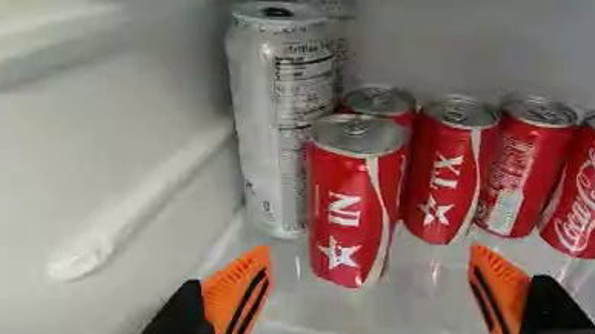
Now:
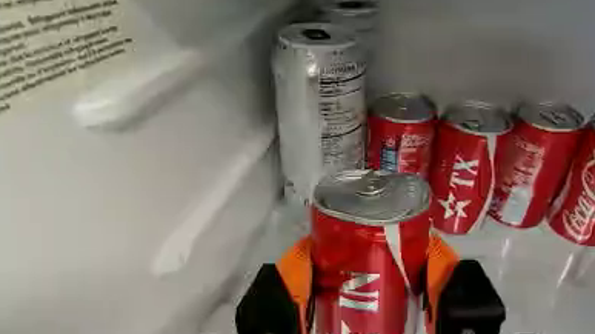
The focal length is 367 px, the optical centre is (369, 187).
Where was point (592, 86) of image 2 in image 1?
[585, 87]
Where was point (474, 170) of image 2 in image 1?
[457, 168]
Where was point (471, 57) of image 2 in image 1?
[455, 54]
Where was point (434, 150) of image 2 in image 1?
[412, 148]
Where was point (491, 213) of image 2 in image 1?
[476, 220]
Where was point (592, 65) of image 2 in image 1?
[585, 64]
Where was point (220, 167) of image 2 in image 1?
[156, 157]
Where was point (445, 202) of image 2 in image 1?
[424, 206]
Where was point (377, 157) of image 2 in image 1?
hidden
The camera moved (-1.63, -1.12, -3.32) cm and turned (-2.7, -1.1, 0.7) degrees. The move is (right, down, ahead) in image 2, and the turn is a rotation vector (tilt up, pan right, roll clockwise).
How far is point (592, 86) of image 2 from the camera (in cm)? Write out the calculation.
Match in image 1: (585, 87)
Lens distortion: small
Corrected for the turn = (585, 87) rotated by (2.7, 1.1, -0.7) degrees = (596, 64)
Shift in y = 64 - 86 = -22 px
Pixels from centre = 64 - 187 = -123 px
Depth = (focal length * move down - pixels from centre * move ahead) / shift = (367 * (-1.12) - (-123) * (-3.32)) / (-22) = (-411.04 - 408.36) / (-22) = -819.4 / (-22) = 37.2 cm
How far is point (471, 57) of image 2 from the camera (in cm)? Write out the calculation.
Match in image 1: (455, 54)
Lens distortion: small
Corrected for the turn = (455, 54) rotated by (2.7, 1.1, -0.7) degrees = (462, 32)
Shift in y = 32 - 57 = -25 px
Pixels from centre = 32 - 187 = -155 px
Depth = (focal length * move down - pixels from centre * move ahead) / shift = (367 * (-1.12) - (-155) * (-3.32)) / (-25) = (-411.04 - 514.6) / (-25) = -925.64 / (-25) = 37.0 cm
